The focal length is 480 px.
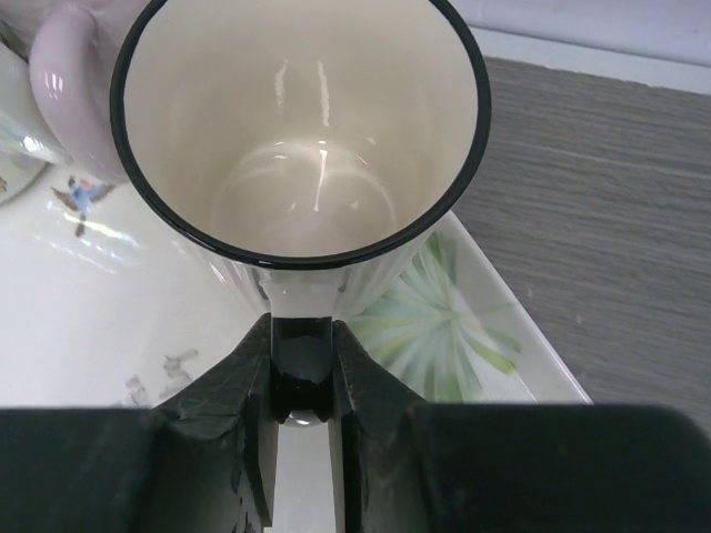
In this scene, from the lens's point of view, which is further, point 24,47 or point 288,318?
point 24,47

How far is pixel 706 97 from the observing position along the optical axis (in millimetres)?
223

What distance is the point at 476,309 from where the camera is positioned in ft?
0.641

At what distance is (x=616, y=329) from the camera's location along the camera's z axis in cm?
19.9

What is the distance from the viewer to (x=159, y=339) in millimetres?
195

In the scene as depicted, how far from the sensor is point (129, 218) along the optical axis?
209 mm

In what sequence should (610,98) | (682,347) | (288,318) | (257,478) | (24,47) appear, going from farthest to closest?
(610,98) > (682,347) > (24,47) > (288,318) > (257,478)

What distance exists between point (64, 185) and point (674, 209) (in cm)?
26.9

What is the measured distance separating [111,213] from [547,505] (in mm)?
221

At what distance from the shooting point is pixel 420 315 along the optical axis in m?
0.196

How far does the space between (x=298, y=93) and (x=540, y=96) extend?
126 mm

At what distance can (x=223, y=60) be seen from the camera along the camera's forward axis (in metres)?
0.134

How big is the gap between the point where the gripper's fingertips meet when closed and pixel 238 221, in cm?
4.5

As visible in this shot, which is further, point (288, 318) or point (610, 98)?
point (610, 98)

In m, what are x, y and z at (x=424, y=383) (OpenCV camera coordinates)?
(0.027, 0.046, 0.189)

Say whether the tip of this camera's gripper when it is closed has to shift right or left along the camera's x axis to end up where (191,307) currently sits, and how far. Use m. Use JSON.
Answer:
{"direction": "left", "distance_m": 0.053}

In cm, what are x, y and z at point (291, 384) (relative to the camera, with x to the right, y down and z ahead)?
(-1.5, 2.8, 11.3)

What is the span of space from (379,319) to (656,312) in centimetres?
11.0

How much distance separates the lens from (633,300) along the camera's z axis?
0.661 feet

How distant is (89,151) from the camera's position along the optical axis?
15.9 cm

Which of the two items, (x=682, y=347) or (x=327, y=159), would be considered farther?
(x=682, y=347)

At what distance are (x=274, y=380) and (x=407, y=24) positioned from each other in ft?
0.318

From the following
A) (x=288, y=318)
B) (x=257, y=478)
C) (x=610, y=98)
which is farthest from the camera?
(x=610, y=98)

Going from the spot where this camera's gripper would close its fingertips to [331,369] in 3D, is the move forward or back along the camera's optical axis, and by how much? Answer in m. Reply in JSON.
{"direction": "back", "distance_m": 0.036}

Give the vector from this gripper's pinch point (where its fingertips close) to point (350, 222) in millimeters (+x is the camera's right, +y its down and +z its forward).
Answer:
(14, -35, 20)

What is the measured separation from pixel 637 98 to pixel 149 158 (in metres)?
0.212

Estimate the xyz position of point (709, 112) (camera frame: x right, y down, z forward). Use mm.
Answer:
(152, -66, 221)
